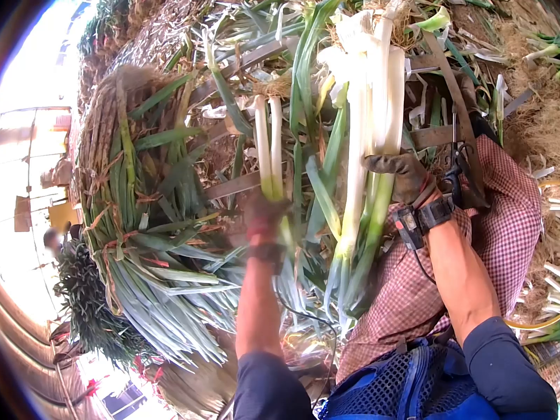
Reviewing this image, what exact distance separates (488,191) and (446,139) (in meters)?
0.153

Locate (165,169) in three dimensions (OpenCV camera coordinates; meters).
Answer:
(-0.320, -0.110, 0.525)

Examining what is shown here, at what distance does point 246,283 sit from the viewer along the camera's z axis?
365mm

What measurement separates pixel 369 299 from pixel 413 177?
35.6cm

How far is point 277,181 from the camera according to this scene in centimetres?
47.9

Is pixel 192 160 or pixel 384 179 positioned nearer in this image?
pixel 384 179

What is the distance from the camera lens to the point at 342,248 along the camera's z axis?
0.375m

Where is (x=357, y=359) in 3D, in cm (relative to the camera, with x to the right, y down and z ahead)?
(14.8, 30.9, 33.9)

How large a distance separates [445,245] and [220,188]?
1.833 feet

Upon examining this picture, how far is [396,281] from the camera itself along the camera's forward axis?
33.6 centimetres

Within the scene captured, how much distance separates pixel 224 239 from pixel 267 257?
29.0 centimetres

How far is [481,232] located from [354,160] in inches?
13.57

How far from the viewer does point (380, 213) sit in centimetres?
33.9

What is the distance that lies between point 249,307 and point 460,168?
480 mm

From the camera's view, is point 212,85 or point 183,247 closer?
point 183,247

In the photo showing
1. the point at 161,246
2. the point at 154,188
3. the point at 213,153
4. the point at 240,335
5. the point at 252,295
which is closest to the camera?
the point at 240,335

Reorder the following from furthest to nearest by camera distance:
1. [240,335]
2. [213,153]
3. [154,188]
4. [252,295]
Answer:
[213,153], [154,188], [252,295], [240,335]

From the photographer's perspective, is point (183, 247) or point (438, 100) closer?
point (183, 247)

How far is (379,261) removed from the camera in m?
0.471

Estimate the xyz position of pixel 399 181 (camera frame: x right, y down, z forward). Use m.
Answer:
(0.176, -0.043, 0.281)

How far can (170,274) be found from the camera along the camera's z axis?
1.538 ft

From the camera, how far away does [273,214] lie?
1.352 ft

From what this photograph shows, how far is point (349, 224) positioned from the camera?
337mm
